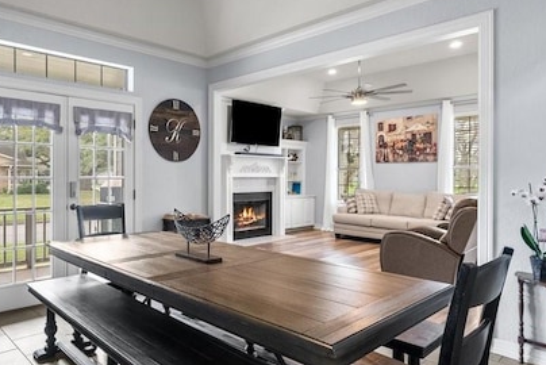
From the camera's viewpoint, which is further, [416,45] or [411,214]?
[411,214]

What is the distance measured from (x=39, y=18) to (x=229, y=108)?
349 centimetres

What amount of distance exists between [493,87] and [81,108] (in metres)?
3.66

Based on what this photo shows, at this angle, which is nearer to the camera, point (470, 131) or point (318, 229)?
point (470, 131)

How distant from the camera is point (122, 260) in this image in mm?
2041

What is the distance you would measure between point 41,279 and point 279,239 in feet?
15.0

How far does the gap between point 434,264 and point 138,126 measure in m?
3.34

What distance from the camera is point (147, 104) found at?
452 cm

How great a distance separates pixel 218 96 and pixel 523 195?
3.58 m

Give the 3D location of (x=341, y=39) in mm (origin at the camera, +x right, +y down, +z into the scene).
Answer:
(647, -1406, 3965)

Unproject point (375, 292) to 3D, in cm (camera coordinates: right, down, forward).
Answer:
(40, 44, 166)

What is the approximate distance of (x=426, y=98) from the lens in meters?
7.58

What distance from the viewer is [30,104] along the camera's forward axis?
11.3 feet

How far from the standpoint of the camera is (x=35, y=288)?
251 cm

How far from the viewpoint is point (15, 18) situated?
132 inches

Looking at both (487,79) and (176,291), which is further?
(487,79)

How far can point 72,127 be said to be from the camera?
12.4 feet

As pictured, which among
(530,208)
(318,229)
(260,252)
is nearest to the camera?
(260,252)

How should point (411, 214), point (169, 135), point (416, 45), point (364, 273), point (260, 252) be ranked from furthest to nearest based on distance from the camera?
point (411, 214)
point (169, 135)
point (416, 45)
point (260, 252)
point (364, 273)

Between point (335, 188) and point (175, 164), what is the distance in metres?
4.85

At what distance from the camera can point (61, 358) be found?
257 cm

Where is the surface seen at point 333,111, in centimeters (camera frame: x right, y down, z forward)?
(123, -152, 862)

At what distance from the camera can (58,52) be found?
3689 millimetres
